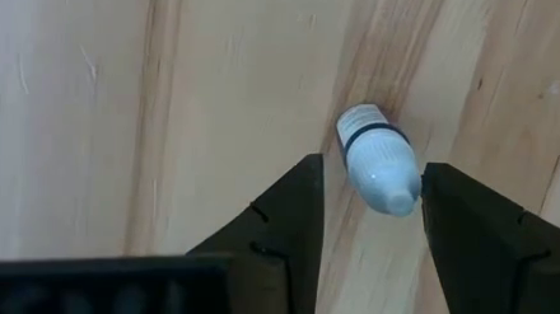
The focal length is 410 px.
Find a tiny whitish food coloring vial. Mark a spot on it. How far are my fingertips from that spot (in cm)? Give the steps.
Where the fingertips would meet: at (379, 175), depth ~ 11.0 cm
Tiny whitish food coloring vial: at (381, 158), depth ~ 9.9 cm
Forward = object depth - fingertip depth = 9.9 - 11.0 = -1.1 cm
Right of the fingertips ~ 0.0 cm
Down from the fingertips ~ -0.6 cm
Total distance = sqrt(forward**2 + right**2 + down**2) = sqrt((-1.1)**2 + 0.0**2 + (-0.6)**2) = 1.3 cm
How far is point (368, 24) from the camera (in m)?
0.125
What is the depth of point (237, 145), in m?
0.129
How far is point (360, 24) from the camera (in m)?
0.125
